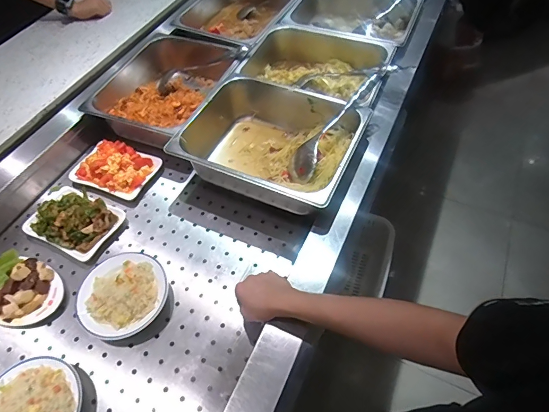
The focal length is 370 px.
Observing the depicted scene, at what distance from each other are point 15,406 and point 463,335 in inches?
22.84

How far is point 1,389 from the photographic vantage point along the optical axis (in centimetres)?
53.7

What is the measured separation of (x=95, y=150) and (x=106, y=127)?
0.085 metres

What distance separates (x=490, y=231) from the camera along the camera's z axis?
165.7 cm

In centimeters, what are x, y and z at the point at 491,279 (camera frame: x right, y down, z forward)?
(89.4, 30.3, 154.2)

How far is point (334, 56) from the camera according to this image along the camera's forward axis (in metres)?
0.959

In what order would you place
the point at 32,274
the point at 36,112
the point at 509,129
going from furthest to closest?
1. the point at 509,129
2. the point at 36,112
3. the point at 32,274

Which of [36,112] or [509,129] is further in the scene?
[509,129]

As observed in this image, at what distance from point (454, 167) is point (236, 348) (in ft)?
5.046

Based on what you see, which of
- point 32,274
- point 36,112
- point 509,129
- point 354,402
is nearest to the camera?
point 32,274

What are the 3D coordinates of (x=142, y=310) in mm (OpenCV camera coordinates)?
(-213, 168, 603)

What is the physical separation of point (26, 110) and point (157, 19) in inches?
17.11

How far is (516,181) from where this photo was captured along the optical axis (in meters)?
1.772

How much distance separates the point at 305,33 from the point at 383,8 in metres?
0.277

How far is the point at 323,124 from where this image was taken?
0.790 metres

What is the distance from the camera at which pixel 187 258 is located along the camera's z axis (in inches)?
27.49

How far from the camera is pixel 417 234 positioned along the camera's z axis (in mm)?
1707

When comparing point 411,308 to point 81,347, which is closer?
point 411,308

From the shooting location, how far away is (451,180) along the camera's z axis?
68.79 inches

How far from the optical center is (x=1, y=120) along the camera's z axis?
791mm

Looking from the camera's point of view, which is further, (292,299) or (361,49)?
(361,49)

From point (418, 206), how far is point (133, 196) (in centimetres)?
134.9

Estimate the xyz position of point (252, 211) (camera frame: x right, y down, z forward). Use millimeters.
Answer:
(-44, 10, 747)
